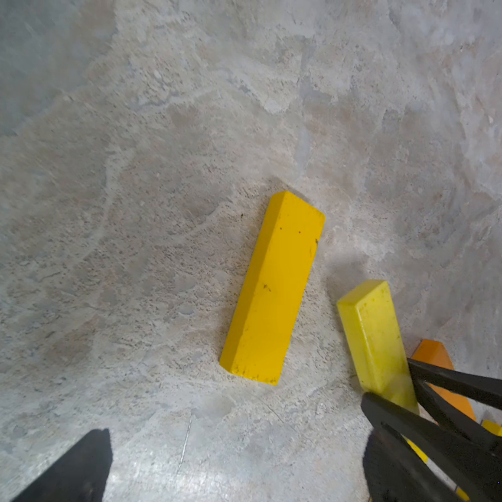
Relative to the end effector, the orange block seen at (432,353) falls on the right.
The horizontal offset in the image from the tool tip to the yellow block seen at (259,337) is 1.0 cm to the right.
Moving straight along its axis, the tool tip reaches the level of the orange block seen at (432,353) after 9.8 cm.
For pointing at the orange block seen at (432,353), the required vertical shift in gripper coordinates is down.
